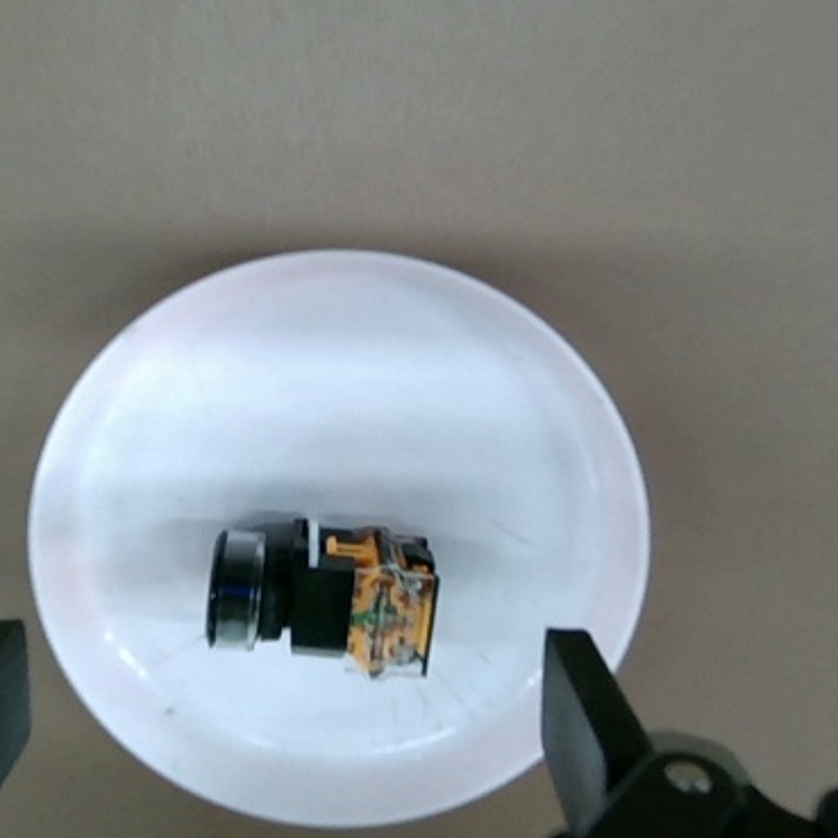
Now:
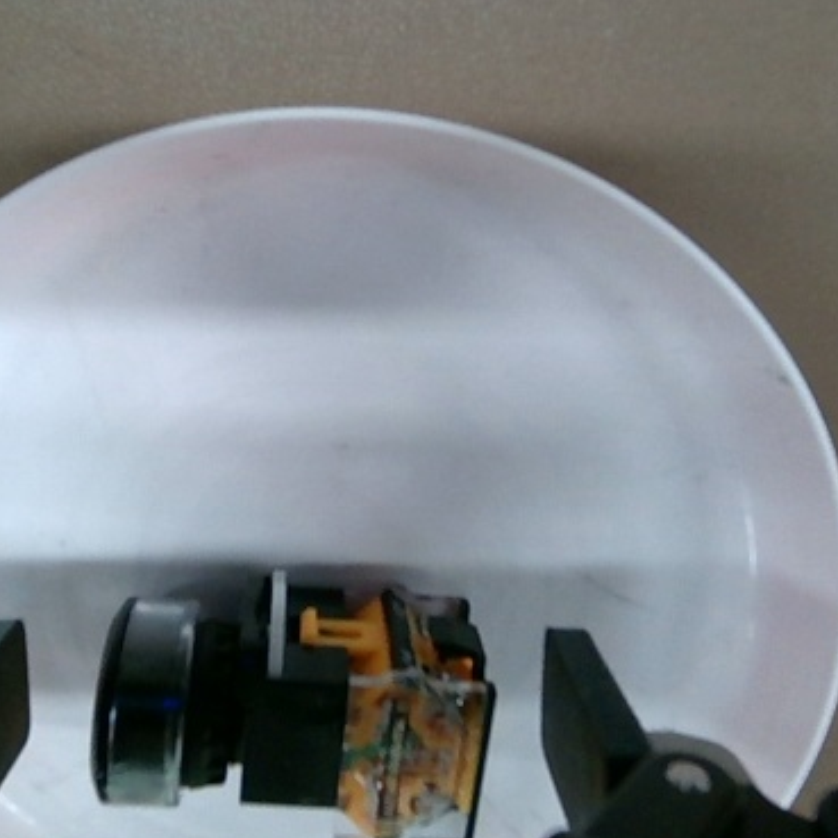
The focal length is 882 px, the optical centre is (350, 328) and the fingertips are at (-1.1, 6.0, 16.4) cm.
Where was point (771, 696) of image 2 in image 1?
[604, 592]
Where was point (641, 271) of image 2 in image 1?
[524, 341]
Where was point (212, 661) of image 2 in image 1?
[275, 565]
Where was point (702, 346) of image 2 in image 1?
[563, 385]
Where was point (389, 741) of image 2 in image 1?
[377, 609]
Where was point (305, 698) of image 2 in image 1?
[330, 581]
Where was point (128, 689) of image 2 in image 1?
[227, 581]
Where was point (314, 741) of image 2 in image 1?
[334, 610]
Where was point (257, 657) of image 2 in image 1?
[303, 556]
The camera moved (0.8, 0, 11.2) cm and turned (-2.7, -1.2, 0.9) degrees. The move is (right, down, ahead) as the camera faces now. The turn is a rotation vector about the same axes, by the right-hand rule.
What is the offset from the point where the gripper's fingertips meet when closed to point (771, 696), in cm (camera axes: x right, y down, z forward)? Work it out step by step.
In image 1: (604, 592)
Lens distortion: small
Corrected for the turn = (604, 592) rotated by (2.7, 1.2, -0.9) degrees = (625, 545)
Disparity in y = 545 - 696 = -151 px
Pixels from centre = 545 - 328 = 217 px
Depth = (focal length * move down - pixels from centre * move ahead) / disparity = (882 * 0 - 217 * 11.2) / (-151) = (0 - 2430.4) / (-151) = -2430.4 / (-151) = 16.1 cm
Right of the camera = (x - centre x) * depth / focal length = (771 - 350) * 16.1 / 882 = 7.7 cm
Down from the camera = (y - centre y) * depth / focal length = (696 - 328) * 16.1 / 882 = 6.7 cm
From the fingertips = (right, down, depth) - fingertips = (7.7, 6.7, 16.1) - (-1.1, 6.0, 16.4) = (8.8, 0.7, -0.3) cm
Between the fingers? no
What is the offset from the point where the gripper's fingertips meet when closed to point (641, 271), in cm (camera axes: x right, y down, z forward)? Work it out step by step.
In image 1: (524, 341)
Lens distortion: small
Corrected for the turn = (524, 341) rotated by (2.7, 1.2, -0.9) degrees = (543, 296)
Disparity in x = 543 - 641 = -98 px
Pixels from centre = 543 - 350 = 193 px
Depth = (focal length * move right - pixels from centre * move ahead) / disparity = (882 * 0.8 - 193 * 11.2) / (-98) = (705.6 - 2161.6) / (-98) = -1456 / (-98) = 14.9 cm
Right of the camera = (x - centre x) * depth / focal length = (641 - 350) * 14.9 / 882 = 4.9 cm
Down from the camera = (y - centre y) * depth / focal length = (271 - 328) * 14.9 / 882 = -1.0 cm
From the fingertips = (right, down, depth) - fingertips = (4.9, -1.0, 14.9) - (-1.1, 6.0, 16.4) = (6.0, -7.0, -1.5) cm
Between the fingers? no
